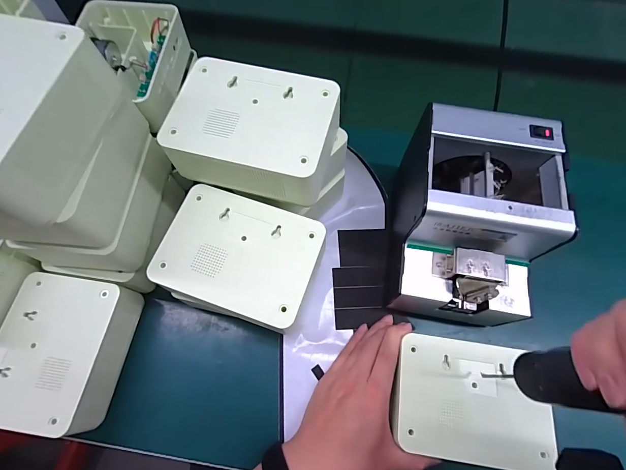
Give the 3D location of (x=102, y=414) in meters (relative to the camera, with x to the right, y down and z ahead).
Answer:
(-0.217, 0.186, 0.335)

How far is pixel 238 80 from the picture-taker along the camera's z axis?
292 mm

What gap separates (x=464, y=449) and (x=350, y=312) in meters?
0.164

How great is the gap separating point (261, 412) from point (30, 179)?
287 millimetres

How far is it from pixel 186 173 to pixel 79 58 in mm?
111

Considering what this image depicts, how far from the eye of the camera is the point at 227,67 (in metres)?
0.297

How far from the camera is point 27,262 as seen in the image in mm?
336

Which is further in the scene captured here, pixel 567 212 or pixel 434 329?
pixel 434 329

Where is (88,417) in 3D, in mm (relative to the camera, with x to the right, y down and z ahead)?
(-217, 176, 312)

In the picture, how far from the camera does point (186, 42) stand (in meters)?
0.388

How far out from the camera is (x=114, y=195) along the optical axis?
286mm

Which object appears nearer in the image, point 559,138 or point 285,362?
point 559,138

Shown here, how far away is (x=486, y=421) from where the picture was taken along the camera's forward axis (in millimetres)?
294

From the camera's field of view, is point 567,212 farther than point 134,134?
No

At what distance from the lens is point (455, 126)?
0.309 m

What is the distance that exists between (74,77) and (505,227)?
352mm

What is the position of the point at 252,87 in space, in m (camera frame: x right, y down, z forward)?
(-0.054, -0.131, 0.288)

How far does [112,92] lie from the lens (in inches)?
10.46

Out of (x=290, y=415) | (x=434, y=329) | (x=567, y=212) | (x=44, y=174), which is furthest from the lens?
(x=434, y=329)

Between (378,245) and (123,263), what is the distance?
0.283 meters

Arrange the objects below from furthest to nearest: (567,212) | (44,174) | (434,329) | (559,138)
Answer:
(434,329) → (559,138) → (567,212) → (44,174)

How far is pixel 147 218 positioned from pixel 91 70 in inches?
5.71

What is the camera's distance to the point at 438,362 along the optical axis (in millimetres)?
313
